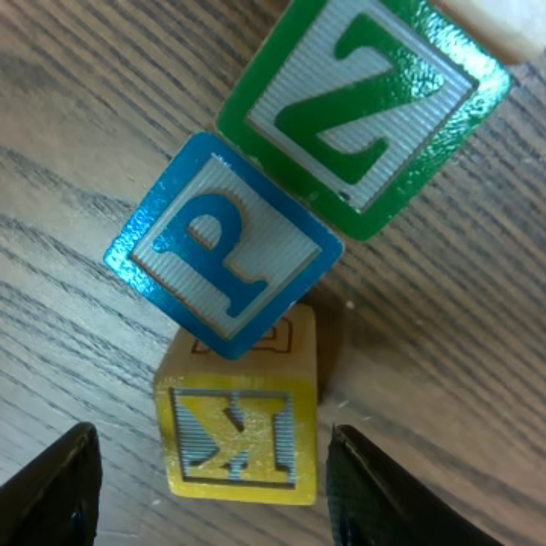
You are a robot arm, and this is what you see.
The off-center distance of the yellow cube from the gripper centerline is 5 mm right.
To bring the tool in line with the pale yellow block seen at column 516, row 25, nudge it right.
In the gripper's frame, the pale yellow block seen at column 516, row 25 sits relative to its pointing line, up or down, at 74 mm up.
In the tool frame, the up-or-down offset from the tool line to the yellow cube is 12 mm up.
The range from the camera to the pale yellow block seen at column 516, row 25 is 61 mm.
